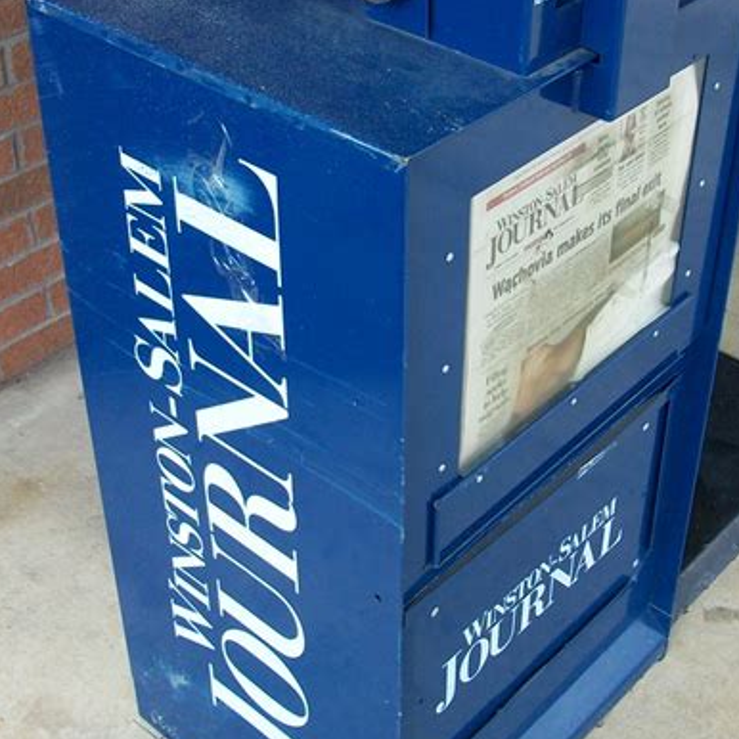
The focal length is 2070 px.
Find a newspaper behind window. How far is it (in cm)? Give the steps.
Location: (571, 261)
Edge pixels: (460, 464), (694, 66)
Size in the image = sqrt((694 - 460)^2 + (464 - 66)^2) = 462 px
Real size ≈ 43.3 cm
Depth = focal length * real size / size in the image = 2070 * 43.3 / 462 = 194.0 cm
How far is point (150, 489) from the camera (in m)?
2.126
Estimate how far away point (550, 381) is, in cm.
199.9
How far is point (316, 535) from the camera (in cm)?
192.9
